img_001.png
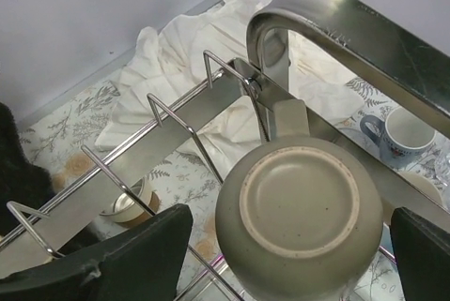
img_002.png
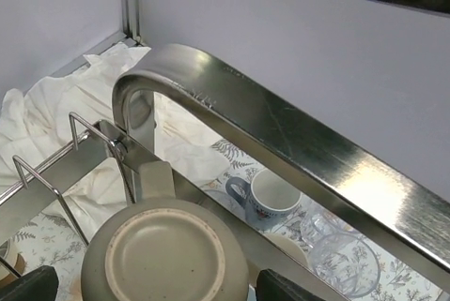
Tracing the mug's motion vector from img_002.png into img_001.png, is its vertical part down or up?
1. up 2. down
1

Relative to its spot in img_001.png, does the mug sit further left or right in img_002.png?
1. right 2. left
2

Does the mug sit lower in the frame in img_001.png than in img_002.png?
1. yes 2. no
2

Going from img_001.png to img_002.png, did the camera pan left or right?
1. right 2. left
1

